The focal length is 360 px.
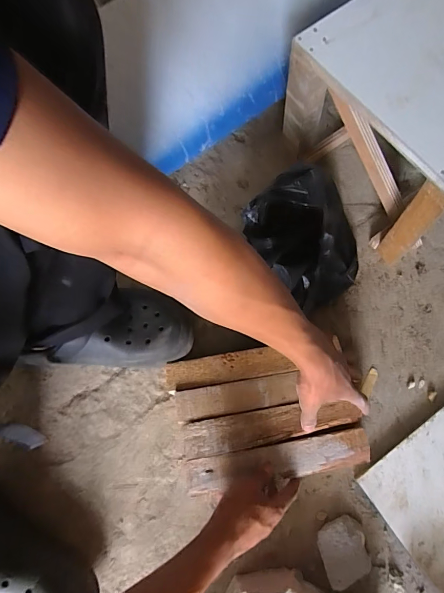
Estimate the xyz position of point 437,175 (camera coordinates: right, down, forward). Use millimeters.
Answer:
(249, -138, 389)

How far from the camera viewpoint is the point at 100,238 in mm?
206

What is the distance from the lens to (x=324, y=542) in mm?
442

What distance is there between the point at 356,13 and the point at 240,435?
569mm

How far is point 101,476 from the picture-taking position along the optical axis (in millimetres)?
521

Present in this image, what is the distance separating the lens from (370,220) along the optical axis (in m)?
0.606

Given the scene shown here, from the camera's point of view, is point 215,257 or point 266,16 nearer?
point 215,257

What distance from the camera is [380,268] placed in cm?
57.8

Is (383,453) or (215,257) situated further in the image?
(383,453)

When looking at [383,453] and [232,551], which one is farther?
[383,453]

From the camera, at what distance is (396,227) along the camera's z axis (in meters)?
0.502

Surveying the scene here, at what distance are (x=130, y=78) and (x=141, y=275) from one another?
46.6 centimetres

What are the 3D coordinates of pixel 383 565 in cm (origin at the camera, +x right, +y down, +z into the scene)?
(22.1, 36.5, 44.5)

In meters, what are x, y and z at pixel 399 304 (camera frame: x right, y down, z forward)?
(0.295, 0.014, 0.555)

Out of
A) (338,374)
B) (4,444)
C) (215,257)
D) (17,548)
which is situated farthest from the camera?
(4,444)

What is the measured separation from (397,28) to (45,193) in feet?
1.635

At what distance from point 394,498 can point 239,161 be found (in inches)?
23.51

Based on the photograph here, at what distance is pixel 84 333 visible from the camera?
0.478m

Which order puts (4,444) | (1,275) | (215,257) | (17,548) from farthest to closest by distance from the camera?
1. (4,444)
2. (17,548)
3. (1,275)
4. (215,257)

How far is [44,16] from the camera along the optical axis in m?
0.197

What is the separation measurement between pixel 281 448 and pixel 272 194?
0.338 m

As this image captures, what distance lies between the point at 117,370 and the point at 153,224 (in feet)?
1.347

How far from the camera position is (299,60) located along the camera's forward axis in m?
0.461
